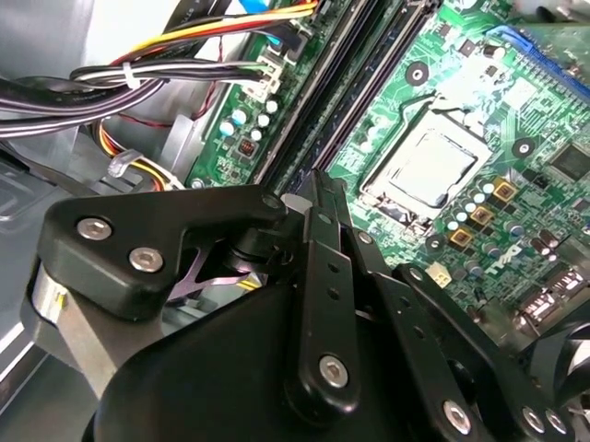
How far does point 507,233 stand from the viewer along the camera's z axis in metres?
0.23

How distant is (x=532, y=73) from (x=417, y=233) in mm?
105

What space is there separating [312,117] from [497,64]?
0.10 meters

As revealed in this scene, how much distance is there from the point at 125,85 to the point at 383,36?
0.12m

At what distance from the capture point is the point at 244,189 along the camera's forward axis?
0.375 ft

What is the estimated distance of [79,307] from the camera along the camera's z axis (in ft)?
0.22

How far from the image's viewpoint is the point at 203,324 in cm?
6.9

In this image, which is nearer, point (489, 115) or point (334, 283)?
point (334, 283)

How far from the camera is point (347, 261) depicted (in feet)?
0.33

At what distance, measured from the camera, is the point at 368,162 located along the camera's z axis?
214 mm

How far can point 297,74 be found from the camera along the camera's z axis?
0.19 metres

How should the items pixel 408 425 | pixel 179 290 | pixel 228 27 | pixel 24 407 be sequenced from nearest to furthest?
pixel 408 425 → pixel 179 290 → pixel 228 27 → pixel 24 407

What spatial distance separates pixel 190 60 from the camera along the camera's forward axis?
5.72 inches

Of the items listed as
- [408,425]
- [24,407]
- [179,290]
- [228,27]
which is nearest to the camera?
[408,425]

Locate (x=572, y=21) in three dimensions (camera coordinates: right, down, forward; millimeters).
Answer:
(102, -72, 132)

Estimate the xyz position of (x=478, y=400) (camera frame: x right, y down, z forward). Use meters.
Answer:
(0.045, 0.044, 0.088)

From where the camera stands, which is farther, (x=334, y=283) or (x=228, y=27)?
(x=228, y=27)

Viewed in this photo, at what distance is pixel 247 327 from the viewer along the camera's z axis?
7.2cm

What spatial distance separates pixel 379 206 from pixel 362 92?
71 millimetres

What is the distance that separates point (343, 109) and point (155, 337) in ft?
0.52

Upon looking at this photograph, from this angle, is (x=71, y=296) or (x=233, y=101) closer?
(x=71, y=296)

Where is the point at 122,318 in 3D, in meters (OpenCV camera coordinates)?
(-0.033, 0.019, 0.070)

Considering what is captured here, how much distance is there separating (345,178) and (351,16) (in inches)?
3.41
